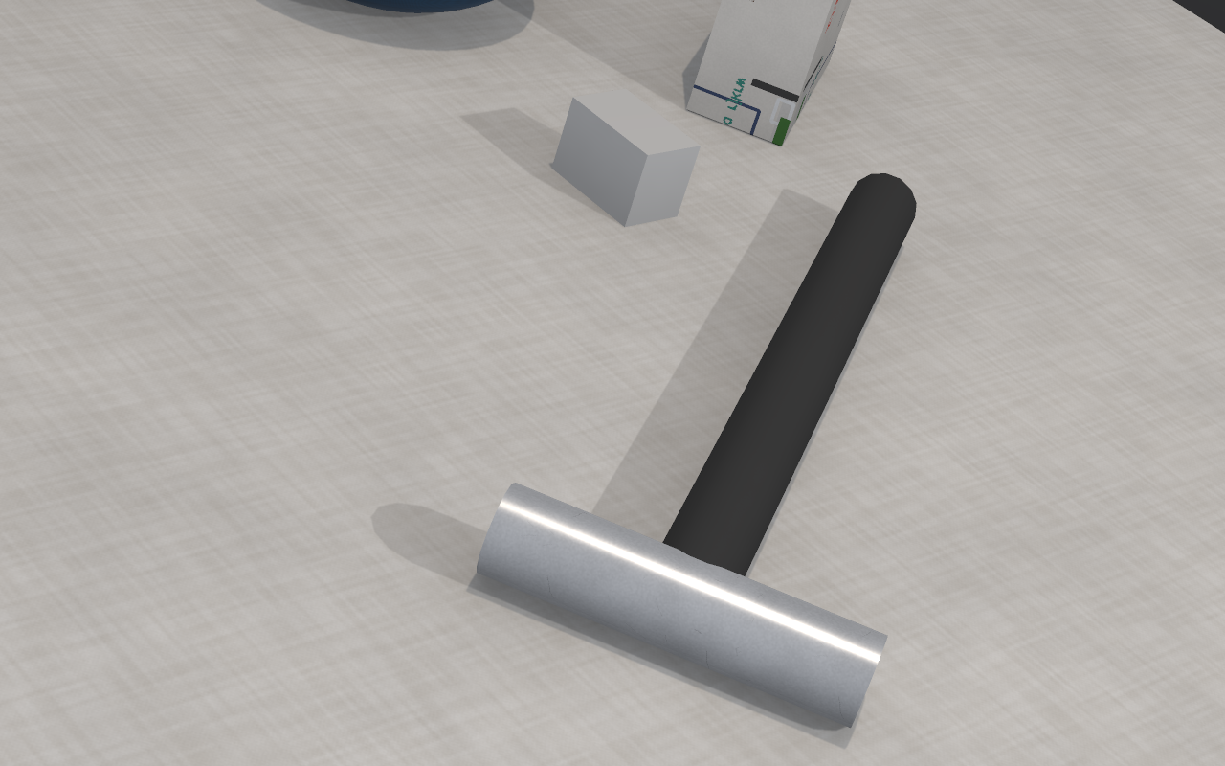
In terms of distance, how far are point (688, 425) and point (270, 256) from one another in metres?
0.143

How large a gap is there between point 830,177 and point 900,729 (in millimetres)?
323

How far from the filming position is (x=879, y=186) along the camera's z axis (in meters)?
0.958

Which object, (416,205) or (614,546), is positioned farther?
(416,205)

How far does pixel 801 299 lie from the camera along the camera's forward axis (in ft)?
2.891

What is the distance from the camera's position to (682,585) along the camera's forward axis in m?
0.724

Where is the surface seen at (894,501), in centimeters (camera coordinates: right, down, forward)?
(8.7, 3.7, 83.5)

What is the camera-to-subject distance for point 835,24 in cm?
104.8

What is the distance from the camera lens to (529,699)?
0.705m

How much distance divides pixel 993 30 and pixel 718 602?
20.59 inches

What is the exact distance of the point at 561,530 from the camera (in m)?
0.728

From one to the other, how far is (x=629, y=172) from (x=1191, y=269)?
24.1cm

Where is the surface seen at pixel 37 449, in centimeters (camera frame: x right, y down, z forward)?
(-15.7, 1.8, 73.6)

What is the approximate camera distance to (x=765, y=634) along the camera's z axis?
2.363 feet

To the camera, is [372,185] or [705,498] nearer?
[705,498]

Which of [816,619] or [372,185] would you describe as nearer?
[816,619]

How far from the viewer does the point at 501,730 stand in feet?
2.268
